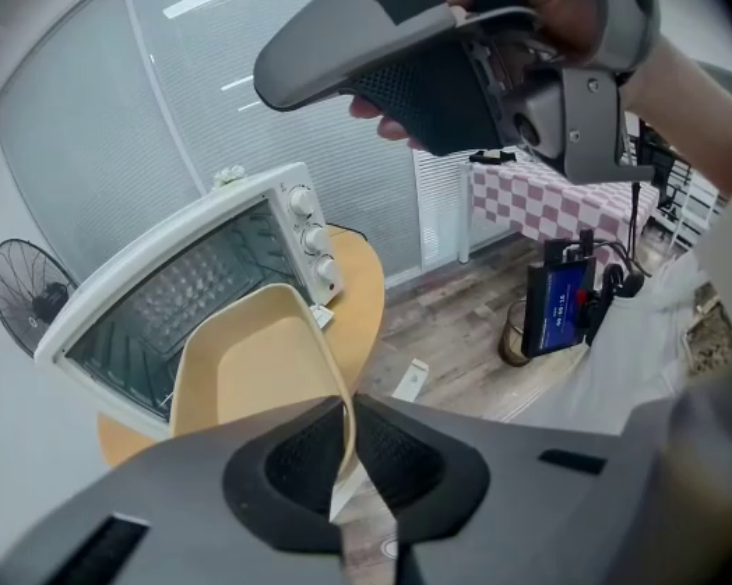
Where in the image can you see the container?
(249, 360)

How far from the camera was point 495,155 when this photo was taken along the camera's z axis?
40.31 inches

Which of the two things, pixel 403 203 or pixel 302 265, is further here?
pixel 403 203

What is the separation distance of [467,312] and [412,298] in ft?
1.18

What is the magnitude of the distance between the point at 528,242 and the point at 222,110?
234.3cm

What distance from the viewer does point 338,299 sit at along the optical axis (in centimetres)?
43.7

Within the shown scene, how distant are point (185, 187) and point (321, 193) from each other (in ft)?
2.21

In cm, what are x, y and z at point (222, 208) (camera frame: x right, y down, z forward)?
(-16.1, -9.6, 19.6)

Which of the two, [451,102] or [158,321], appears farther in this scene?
[158,321]

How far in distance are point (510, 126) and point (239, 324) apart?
0.845 ft

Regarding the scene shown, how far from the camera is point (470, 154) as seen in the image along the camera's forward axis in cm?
111.9

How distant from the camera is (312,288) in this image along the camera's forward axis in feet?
1.19

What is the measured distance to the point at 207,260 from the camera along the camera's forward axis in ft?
1.29

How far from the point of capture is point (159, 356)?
1.060 ft

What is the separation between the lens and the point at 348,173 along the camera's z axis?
0.98 m

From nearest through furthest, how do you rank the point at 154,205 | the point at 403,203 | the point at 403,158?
the point at 154,205
the point at 403,158
the point at 403,203

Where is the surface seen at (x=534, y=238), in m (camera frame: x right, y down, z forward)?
(0.818, -0.254, 0.868)

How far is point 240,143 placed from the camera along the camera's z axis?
70.3 centimetres
